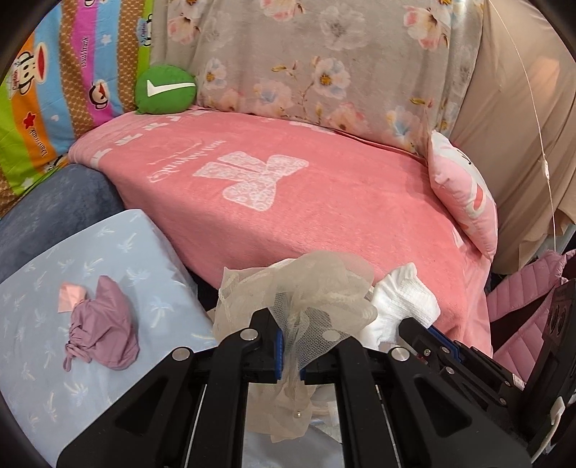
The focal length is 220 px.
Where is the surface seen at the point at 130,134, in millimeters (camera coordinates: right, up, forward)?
(-643, 401, 630)

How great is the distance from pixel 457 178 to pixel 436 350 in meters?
0.543

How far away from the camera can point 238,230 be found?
0.397m

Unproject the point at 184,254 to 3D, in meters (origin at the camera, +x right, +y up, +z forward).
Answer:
(-0.272, -0.047, 0.505)

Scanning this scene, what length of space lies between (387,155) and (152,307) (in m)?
0.854

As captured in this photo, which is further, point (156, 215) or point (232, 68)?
point (232, 68)

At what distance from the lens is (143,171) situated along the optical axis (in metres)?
0.456

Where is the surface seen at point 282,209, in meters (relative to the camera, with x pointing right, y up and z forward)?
(-0.021, 0.050, 0.424)

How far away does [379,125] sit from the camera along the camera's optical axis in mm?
760

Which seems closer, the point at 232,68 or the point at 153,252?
the point at 153,252

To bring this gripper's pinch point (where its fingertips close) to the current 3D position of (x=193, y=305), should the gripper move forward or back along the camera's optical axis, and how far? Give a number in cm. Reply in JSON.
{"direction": "forward", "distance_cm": 16.5}

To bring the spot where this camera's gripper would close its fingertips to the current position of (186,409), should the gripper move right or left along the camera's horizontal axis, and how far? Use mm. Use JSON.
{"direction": "left", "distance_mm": 34}

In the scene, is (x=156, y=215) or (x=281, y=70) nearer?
(x=156, y=215)

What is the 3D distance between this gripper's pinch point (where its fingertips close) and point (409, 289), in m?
0.102

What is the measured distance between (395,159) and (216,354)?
85.4 centimetres

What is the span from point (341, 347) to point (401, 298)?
10.9cm

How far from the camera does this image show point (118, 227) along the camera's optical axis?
0.367 meters

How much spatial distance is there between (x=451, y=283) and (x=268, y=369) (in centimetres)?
43.3

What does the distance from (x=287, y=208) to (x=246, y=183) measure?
0.385 feet

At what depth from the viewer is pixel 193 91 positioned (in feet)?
2.978

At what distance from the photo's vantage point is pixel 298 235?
38.2cm

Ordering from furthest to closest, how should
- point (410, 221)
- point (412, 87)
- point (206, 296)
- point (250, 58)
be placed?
point (250, 58) > point (412, 87) > point (206, 296) > point (410, 221)

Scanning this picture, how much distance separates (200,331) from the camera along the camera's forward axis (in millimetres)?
265

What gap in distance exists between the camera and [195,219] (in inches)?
16.57

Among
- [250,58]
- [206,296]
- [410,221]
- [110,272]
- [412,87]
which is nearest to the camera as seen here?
[110,272]

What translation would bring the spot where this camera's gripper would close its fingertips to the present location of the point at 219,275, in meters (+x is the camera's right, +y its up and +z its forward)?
(-0.169, -0.058, 0.351)

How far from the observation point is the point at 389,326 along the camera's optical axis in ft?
0.491
